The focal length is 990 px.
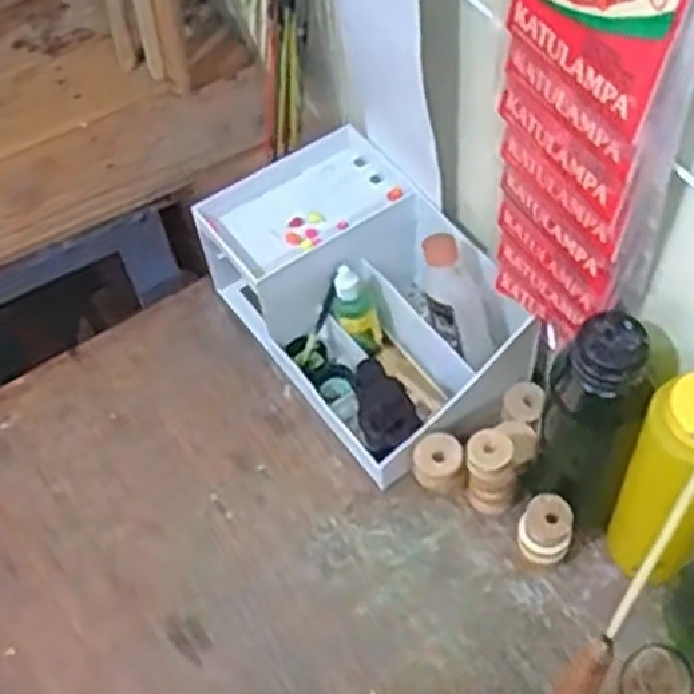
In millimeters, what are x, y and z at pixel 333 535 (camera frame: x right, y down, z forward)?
(-9, 129, 688)

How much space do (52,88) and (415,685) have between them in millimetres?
554

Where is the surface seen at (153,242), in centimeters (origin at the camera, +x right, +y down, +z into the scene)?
(-16.3, -8.8, 85.5)

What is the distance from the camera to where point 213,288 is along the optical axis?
82.0 cm

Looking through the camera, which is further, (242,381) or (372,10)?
(242,381)

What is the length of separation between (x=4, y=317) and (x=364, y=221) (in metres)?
0.842

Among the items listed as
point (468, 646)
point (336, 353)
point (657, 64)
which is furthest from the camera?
point (336, 353)

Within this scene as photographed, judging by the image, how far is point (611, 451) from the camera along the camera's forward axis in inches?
23.15

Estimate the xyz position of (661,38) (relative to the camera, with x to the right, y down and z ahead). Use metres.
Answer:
(0.132, -0.130, 0.408)

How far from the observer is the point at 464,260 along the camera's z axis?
67.1 cm

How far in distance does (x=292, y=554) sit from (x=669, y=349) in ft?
0.943

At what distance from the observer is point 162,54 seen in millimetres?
826

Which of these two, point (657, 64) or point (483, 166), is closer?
point (657, 64)

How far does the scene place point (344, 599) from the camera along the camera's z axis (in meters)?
0.667

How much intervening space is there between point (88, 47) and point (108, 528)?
0.419 m

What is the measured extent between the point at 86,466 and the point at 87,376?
7.2 cm

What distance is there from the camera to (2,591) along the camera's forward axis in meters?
0.679

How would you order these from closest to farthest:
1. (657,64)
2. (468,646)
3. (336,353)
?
(657,64)
(468,646)
(336,353)

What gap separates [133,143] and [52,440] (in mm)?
241

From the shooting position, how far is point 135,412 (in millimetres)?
758

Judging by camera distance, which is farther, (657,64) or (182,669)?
(182,669)

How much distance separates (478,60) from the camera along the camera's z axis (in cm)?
63.5

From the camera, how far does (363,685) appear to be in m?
0.635
